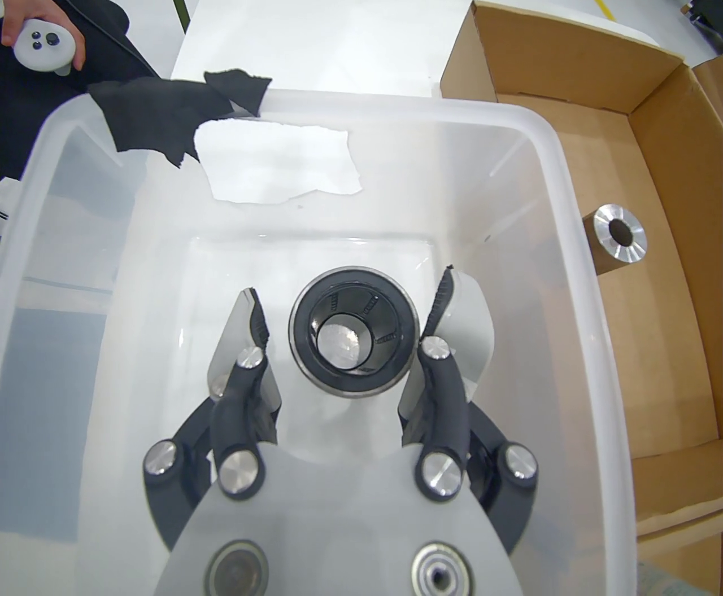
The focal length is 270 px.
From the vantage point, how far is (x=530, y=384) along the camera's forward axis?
4.20 inches

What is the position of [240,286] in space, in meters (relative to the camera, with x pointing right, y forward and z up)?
(-0.074, 0.174, -0.001)

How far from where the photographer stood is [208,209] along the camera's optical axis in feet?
0.521

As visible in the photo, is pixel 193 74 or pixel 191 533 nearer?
pixel 191 533

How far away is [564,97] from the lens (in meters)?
0.236

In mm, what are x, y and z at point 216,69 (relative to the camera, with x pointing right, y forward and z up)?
(-123, 228, 191)

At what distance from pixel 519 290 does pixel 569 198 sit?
41mm

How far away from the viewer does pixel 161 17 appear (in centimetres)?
102.8

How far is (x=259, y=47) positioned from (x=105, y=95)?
0.219 m

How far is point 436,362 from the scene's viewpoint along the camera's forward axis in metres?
0.082

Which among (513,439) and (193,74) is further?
(193,74)

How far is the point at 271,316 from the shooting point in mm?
171

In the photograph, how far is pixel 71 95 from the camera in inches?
12.32

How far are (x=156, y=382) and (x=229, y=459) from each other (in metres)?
0.129

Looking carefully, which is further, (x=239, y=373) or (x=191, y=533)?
(x=239, y=373)

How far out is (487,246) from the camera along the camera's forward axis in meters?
0.142

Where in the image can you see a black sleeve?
[353,340]

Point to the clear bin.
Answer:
[556, 169]

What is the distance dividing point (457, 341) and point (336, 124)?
0.302ft
